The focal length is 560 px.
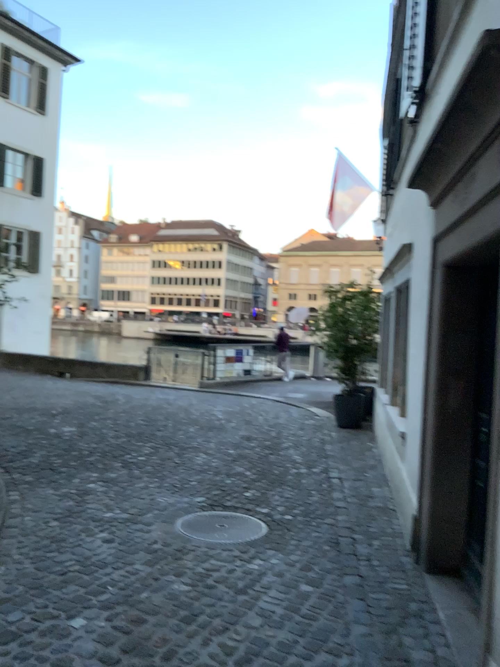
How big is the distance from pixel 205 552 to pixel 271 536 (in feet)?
1.91

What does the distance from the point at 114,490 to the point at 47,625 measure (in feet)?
7.10

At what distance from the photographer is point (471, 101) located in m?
2.40

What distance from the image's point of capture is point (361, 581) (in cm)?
343

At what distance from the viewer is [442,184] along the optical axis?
3.28 m

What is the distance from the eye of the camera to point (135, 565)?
134 inches

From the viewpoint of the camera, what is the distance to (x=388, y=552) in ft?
12.8

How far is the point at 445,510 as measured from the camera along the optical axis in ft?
11.5

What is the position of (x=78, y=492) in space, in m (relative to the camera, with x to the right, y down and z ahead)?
(-1.42, 1.39, 4.66)

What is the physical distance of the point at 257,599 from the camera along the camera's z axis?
3.09 meters

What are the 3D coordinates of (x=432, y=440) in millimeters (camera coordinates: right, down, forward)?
(1170, 728, 3570)

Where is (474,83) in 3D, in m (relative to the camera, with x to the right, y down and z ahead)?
(0.90, -0.97, 2.24)

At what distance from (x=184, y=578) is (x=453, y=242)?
8.10ft

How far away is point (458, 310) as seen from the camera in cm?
355

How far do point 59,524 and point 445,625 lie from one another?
8.54 ft

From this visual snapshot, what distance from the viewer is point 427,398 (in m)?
3.69
